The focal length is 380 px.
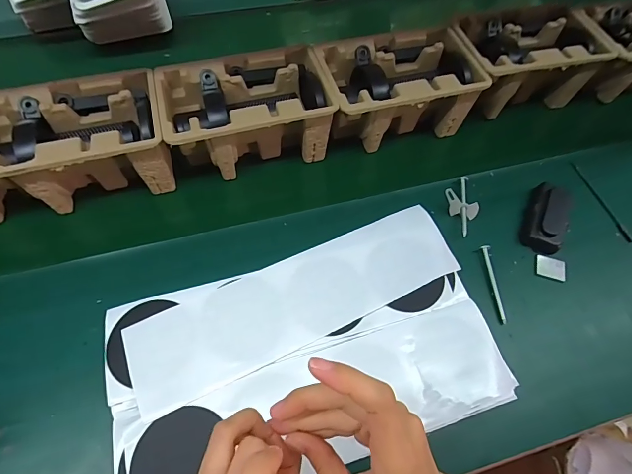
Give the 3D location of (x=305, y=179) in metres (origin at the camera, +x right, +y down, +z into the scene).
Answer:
(-0.018, -0.094, 0.609)

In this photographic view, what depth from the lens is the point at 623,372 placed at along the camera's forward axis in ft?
1.435

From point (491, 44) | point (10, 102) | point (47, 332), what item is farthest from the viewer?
point (491, 44)

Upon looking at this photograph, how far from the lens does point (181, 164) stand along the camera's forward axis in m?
0.553

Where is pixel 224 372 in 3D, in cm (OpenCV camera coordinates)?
(-9.7, 14.4, 39.7)

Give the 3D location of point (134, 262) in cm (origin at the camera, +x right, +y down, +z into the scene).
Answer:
(-23.1, 3.2, 47.6)

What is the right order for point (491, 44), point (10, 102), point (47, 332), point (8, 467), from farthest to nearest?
point (491, 44) → point (10, 102) → point (47, 332) → point (8, 467)

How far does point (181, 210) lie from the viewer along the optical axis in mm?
568

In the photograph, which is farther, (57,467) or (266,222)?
(266,222)

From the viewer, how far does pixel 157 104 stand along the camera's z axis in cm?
48.4

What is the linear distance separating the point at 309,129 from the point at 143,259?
0.914 ft

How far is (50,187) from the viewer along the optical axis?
0.467 metres

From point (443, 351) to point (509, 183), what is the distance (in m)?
0.301

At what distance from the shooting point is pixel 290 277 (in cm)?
44.9

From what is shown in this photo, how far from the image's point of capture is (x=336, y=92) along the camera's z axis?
506mm

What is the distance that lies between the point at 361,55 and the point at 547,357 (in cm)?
47.1

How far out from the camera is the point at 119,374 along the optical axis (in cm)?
39.2

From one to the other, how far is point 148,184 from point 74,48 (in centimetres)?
42.2

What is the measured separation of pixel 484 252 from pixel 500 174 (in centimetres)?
15.4

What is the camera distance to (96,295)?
1.475ft

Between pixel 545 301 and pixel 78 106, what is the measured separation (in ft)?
2.162

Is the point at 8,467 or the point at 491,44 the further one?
the point at 491,44

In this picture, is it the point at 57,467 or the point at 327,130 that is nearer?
the point at 57,467
